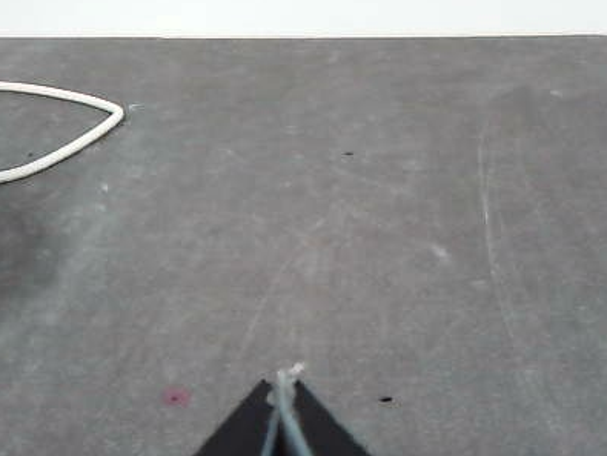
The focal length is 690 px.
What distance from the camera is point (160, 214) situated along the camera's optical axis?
0.417 metres

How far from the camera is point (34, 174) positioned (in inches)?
18.06

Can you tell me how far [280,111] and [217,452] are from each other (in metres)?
0.477

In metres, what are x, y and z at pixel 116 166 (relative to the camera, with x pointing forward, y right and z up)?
(0.469, -0.127, 0.042)

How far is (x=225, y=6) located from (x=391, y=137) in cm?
28.9

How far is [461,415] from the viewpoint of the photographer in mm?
281

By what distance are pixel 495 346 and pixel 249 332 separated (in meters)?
0.114

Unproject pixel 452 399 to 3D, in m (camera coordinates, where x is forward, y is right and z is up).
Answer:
(0.288, 0.062, -0.072)

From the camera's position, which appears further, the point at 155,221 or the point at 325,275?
the point at 155,221

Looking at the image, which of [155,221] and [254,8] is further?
[254,8]

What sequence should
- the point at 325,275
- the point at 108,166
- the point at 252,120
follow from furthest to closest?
1. the point at 252,120
2. the point at 108,166
3. the point at 325,275

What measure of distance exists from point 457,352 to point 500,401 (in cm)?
3.2

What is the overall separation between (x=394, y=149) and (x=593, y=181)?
0.438 feet

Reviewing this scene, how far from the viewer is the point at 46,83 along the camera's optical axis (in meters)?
0.602

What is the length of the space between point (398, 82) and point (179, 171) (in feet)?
0.794

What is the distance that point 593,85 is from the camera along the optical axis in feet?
2.009

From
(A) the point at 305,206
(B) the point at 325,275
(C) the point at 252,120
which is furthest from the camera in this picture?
(C) the point at 252,120

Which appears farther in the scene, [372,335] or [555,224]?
[555,224]

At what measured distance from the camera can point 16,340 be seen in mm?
316

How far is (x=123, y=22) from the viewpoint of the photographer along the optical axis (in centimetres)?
71.6

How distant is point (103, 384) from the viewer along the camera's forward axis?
292 mm

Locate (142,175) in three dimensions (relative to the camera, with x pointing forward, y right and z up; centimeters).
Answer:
(45.9, -10.7, 3.5)

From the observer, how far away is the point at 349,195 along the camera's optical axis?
1.441 feet
